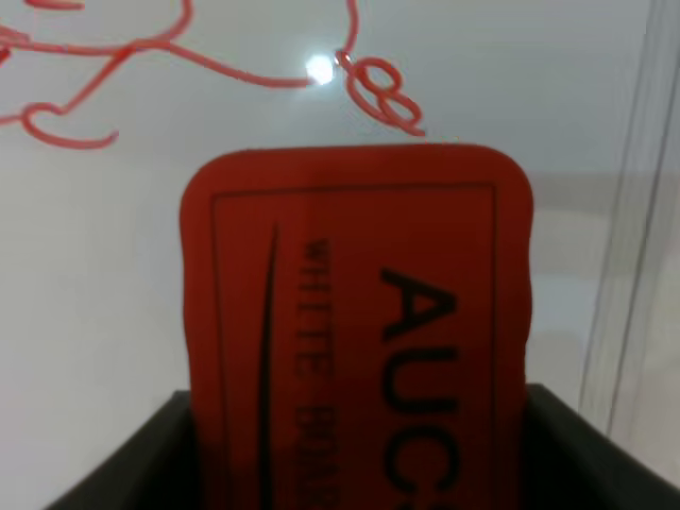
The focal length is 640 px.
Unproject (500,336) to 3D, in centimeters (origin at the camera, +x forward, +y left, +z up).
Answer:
(10.2, -2.6, -1.2)

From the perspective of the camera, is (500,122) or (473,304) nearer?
(473,304)

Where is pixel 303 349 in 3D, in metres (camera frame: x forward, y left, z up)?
(0.102, 0.006, -0.014)

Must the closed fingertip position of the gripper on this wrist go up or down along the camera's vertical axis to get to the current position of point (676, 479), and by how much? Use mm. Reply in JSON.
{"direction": "down", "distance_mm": 46}

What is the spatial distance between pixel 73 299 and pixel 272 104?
0.094 metres

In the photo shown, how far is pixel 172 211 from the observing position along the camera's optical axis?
21.2 centimetres

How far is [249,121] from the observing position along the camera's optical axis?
206mm

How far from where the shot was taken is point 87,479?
88 millimetres

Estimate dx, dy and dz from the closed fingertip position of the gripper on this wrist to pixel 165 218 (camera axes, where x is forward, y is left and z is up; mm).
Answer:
(92, 62, 44)

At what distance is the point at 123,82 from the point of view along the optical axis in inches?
8.05

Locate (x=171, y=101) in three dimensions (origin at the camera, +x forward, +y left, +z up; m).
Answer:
(0.205, 0.053, 0.050)

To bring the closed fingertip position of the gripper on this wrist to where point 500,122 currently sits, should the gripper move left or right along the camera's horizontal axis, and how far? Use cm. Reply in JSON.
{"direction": "right", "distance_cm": 4.7}

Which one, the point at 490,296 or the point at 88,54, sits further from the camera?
the point at 88,54

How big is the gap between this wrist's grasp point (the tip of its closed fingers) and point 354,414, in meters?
0.017

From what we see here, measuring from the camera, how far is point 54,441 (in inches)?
9.03

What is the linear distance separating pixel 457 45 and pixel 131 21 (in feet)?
0.334

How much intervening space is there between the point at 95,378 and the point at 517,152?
162 mm

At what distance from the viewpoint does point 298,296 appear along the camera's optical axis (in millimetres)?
101

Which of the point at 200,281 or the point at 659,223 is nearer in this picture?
the point at 200,281

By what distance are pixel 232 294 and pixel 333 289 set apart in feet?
0.052

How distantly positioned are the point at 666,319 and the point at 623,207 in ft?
0.135

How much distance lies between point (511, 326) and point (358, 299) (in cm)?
2.5

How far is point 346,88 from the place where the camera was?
0.203 metres

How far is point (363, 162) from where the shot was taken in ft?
0.323

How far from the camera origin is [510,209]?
0.099 metres
